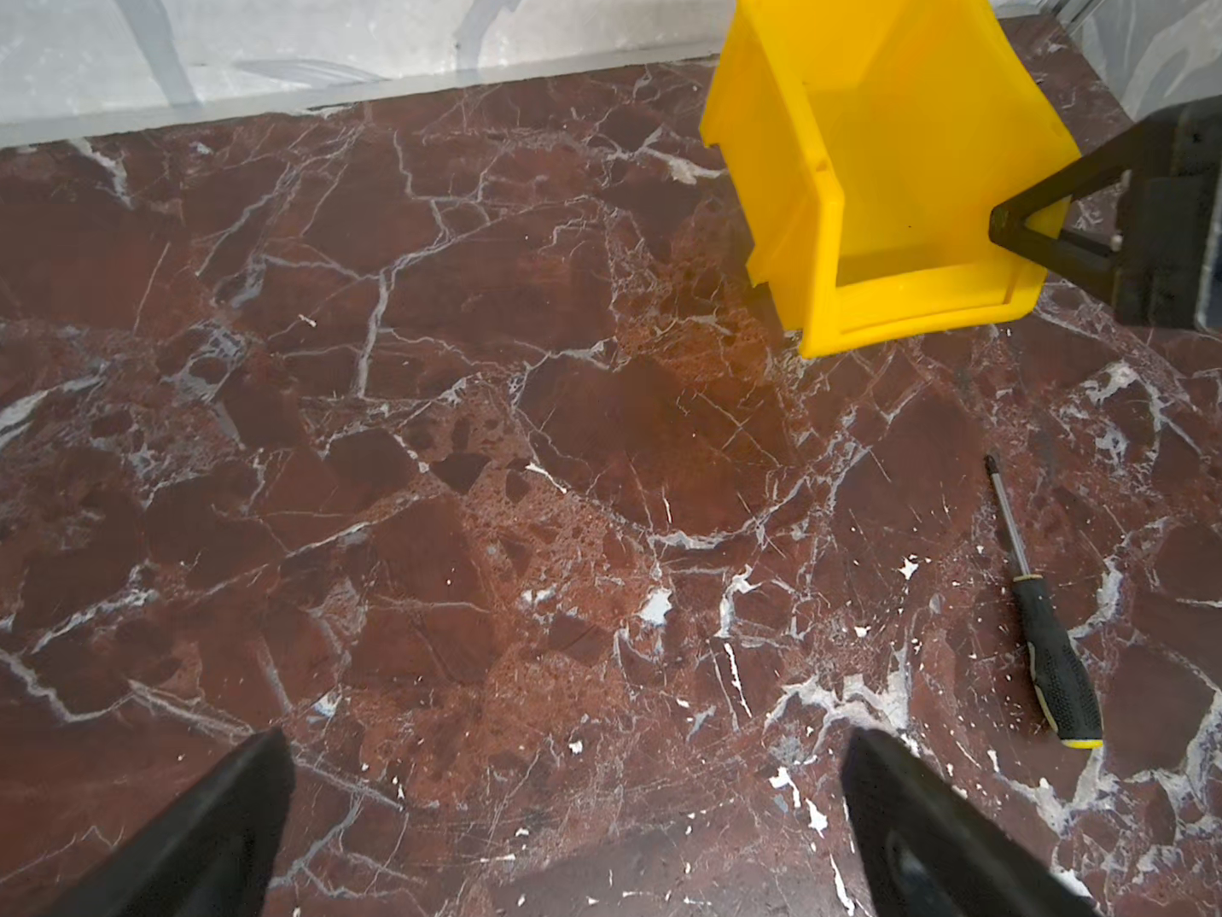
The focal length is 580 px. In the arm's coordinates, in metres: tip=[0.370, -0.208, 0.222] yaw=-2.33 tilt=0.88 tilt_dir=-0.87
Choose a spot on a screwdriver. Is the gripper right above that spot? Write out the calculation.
Screwdriver: pixel (1061, 683)
Spot straight below the gripper: (507, 727)
Error right in the picture ≈ 0.294 m
Error up in the picture ≈ 0.017 m
Picture right, in the arm's axes = (cos(yaw), sin(yaw)) = (cos(-2.33), sin(-2.33)) = (-0.688, -0.725)
Picture up, in the arm's axes = (-sin(yaw), cos(yaw)) = (0.725, -0.688)
Move = error right * picture right + error up * picture up = 0.294 * (-0.688, -0.725) + 0.017 * (0.725, -0.688) = (-0.190, -0.225) m
Target = tip + move = (0.370, -0.208) + (-0.190, -0.225) = (0.180, -0.433) m
Length of the move = sqrt((-0.190)^2 + (-0.225)^2) = 0.294 m
Lined up (within 0.02 m)? 0.294 >= 0.02, so no
